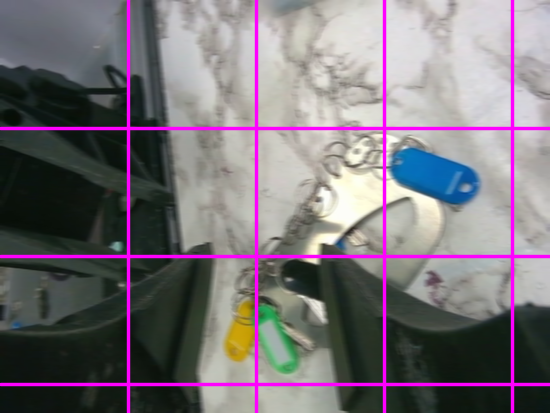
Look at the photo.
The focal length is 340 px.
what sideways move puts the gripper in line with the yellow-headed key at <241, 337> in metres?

0.022 m left

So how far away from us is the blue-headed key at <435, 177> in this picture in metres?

0.187 m

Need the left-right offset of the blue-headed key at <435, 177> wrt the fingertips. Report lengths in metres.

0.094 m right

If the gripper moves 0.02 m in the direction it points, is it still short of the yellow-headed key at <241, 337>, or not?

No

